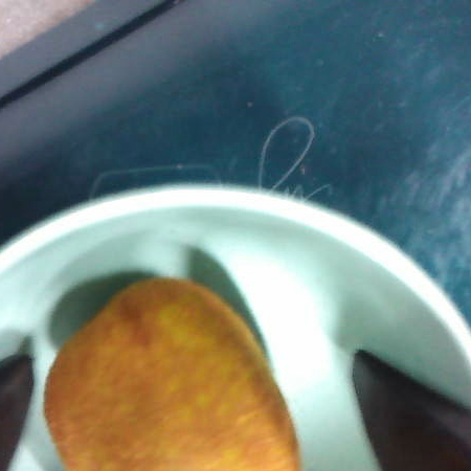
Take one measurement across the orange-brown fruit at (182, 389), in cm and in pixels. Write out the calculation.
Real size ≈ 5.7 cm
Edges: (45, 389), (278, 389)
Apparent size = 278 − 45 = 233 px
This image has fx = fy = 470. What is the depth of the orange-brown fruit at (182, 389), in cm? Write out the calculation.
Depth = focal length × real size / apparent size = 470 × 5.7 / 233 = 11.5 cm
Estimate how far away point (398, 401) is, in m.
0.098
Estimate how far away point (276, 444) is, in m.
0.109
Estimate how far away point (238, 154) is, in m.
0.151
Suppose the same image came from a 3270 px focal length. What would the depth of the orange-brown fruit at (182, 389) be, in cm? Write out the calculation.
Depth = focal length × real size / apparent size = 3270 × 5.7 / 233 = 80.0 cm
